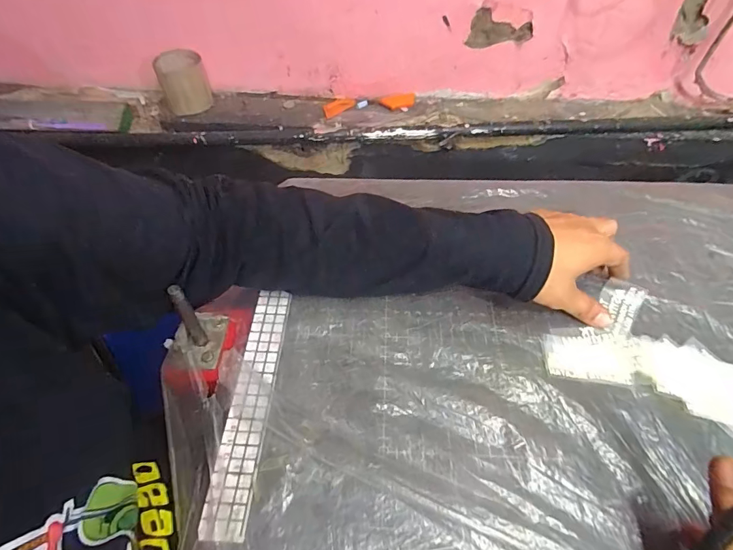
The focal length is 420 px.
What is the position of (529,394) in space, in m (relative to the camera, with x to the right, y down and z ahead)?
(0.132, 0.097, 0.338)

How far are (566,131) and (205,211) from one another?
2.330 ft

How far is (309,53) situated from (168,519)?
79.7 cm

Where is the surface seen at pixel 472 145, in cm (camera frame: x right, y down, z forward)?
(20.6, -25.3, 81.4)

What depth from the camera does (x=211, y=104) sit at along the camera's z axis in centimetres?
82.8

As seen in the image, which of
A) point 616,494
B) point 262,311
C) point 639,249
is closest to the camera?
point 616,494

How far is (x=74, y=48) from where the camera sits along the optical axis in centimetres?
86.0

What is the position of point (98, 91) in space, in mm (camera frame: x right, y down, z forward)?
(-575, -394, 895)

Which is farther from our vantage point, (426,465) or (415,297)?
(415,297)

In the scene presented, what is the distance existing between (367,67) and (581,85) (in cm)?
42.2

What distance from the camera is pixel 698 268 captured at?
1.386ft

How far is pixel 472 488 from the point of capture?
0.291m

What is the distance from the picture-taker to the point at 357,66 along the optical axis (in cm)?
83.1

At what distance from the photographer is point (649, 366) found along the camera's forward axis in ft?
1.133

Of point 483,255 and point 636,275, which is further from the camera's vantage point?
point 636,275

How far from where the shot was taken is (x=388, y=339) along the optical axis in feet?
1.227

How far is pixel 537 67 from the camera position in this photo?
80.5cm

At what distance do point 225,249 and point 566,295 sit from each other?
28.7 cm

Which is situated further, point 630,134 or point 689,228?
point 630,134

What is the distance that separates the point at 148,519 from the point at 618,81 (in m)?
0.997

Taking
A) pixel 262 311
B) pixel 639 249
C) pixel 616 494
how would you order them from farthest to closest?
pixel 639 249 > pixel 262 311 > pixel 616 494

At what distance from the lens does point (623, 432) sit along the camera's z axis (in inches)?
12.57

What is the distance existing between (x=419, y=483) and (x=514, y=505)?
0.065 m
